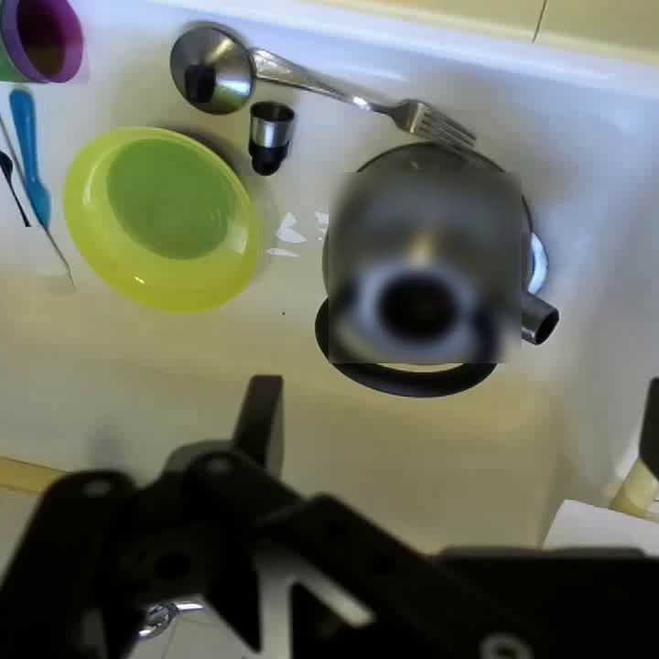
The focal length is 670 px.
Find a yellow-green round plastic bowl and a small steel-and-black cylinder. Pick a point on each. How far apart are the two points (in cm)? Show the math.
Yellow-green round plastic bowl: pixel (97, 229), depth: about 63.7 cm
Small steel-and-black cylinder: pixel (272, 133), depth: about 56.6 cm
Difference across the image: about 18.6 cm
Depth difference = 63.7 - 56.6 = 7.1 cm
Total distance = sqrt(difference across the image^2 + depth difference^2) = sqrt(18.6^2 + 7.1^2) = 19.9 cm
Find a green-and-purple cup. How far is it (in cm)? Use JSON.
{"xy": [8, 41], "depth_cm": 53.5}
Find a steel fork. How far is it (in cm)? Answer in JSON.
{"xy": [330, 87], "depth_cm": 55.4}
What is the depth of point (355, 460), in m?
0.718
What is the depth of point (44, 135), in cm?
64.0
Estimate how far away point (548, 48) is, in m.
0.403
